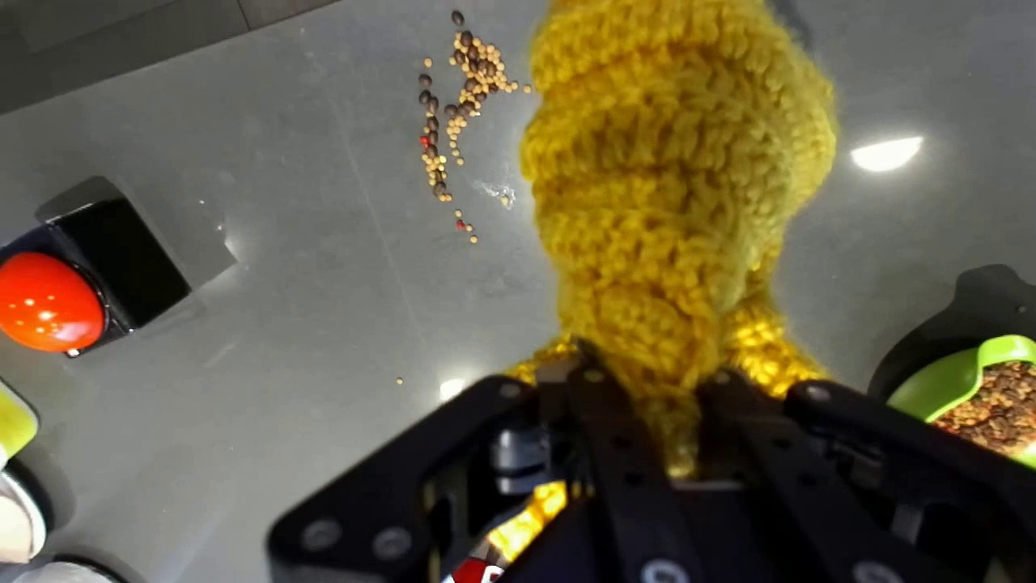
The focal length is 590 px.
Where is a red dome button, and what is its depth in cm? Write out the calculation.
Location: (48, 300)
Opposite edges: (53, 257), (53, 351)
Size in the image = 351 − 257 = 94 px
Real size ≈ 7.7 cm
Depth = focal length × real size / size in the image = 590 × 7.7 / 94 = 48.3 cm
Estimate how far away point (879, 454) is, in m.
0.108
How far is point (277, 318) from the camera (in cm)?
57.0
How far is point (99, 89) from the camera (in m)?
0.491
